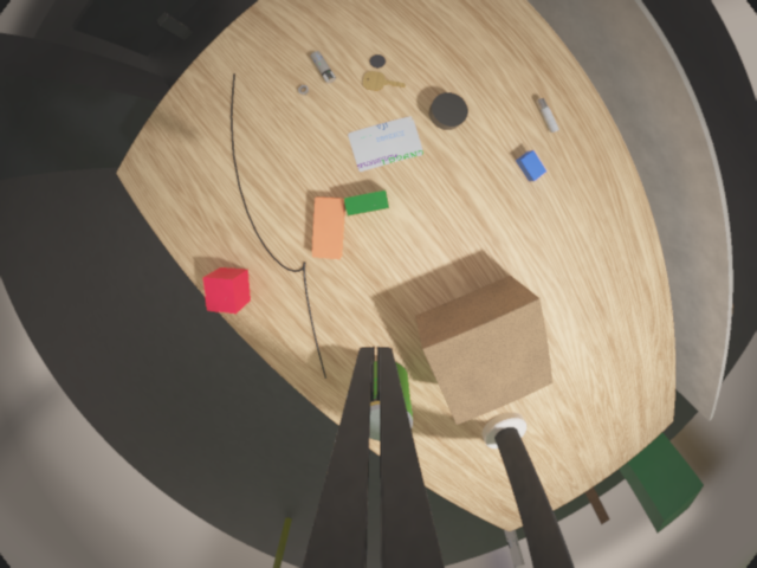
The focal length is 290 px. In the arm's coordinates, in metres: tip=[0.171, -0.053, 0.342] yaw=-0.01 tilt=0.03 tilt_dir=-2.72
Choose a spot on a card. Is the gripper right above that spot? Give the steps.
Card: pixel (386, 143)
Going straight down, the gripper lands at: (382, 239)
Error right in the picture ≈ 0.003 m
Error up in the picture ≈ 0.125 m
Picture right, in the arm's axes = (cos(yaw), sin(yaw)) = (cos(-0.01), sin(-0.01)) = (1.000, -0.010)
Picture up, in the arm's axes = (-sin(yaw), cos(yaw)) = (0.010, 1.000)
Move = error right × picture right + error up × picture up = 0.003 × (1.000, -0.010) + 0.125 × (0.010, 1.000) = (0.004, 0.125) m
Target = tip + move = (0.171, -0.053) + (0.004, 0.125) = (0.175, 0.072) m
Length of the move = √(0.004² + 0.125²) = 0.125 m
Lined up (within 0.02 m)? 0.125 ≥ 0.02, so no
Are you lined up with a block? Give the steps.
Block: pixel (367, 202)
Going straight down, the gripper lands at: (382, 239)
Error right in the picture ≈ -0.018 m
Error up in the picture ≈ 0.049 m
Picture right, in the arm's axes = (cos(yaw), sin(yaw)) = (cos(-0.01), sin(-0.01)) = (1.000, -0.010)
Picture up, in the arm's axes = (-sin(yaw), cos(yaw)) = (0.010, 1.000)
Move = error right × picture right + error up × picture up = -0.018 × (1.000, -0.010) + 0.049 × (0.010, 1.000) = (-0.018, 0.049) m
Target = tip + move = (0.171, -0.053) + (-0.018, 0.049) = (0.153, -0.004) m
Length of the move = √((-0.018)² + 0.049²) = 0.052 m
Lined up (within 0.02 m)? 0.052 ≥ 0.02, so no
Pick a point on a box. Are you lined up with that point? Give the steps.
Box: pixel (486, 348)
Going straight down, the gripper lands at: (382, 239)
Error right in the picture ≈ 0.128 m
Error up in the picture ≈ -0.110 m
Picture right, in the arm's axes = (cos(yaw), sin(yaw)) = (cos(-0.01), sin(-0.01)) = (1.000, -0.010)
Picture up, in the arm's axes = (-sin(yaw), cos(yaw)) = (0.010, 1.000)
Move = error right × picture right + error up × picture up = 0.128 × (1.000, -0.010) + (-0.110) × (0.010, 1.000) = (0.127, -0.111) m
Target = tip + move = (0.171, -0.053) + (0.127, -0.111) = (0.298, -0.164) m
Length of the move = √(0.127² + (-0.111)²) = 0.169 m
Lined up (within 0.02 m)? 0.169 ≥ 0.02, so no
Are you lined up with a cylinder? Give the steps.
Cylinder: pixel (448, 111)
Going straight down, the gripper lands at: (382, 239)
Error right in the picture ≈ 0.078 m
Error up in the picture ≈ 0.167 m
Picture right, in the arm's axes = (cos(yaw), sin(yaw)) = (cos(-0.01), sin(-0.01)) = (1.000, -0.010)
Picture up, in the arm's axes = (-sin(yaw), cos(yaw)) = (0.010, 1.000)
Move = error right × picture right + error up × picture up = 0.078 × (1.000, -0.010) + 0.167 × (0.010, 1.000) = (0.080, 0.166) m
Target = tip + move = (0.171, -0.053) + (0.080, 0.166) = (0.251, 0.113) m
Length of the move = √(0.080² + 0.166²) = 0.184 m
Lined up (within 0.02 m)? 0.184 ≥ 0.02, so no
